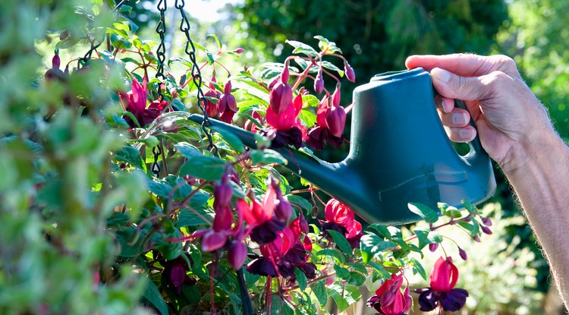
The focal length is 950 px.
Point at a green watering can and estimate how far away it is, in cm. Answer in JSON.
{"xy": [394, 154], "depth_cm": 94.2}
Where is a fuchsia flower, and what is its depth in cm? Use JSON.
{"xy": [328, 123], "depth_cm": 87.3}
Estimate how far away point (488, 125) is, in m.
1.171
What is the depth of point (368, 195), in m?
0.936
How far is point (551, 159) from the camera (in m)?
1.203
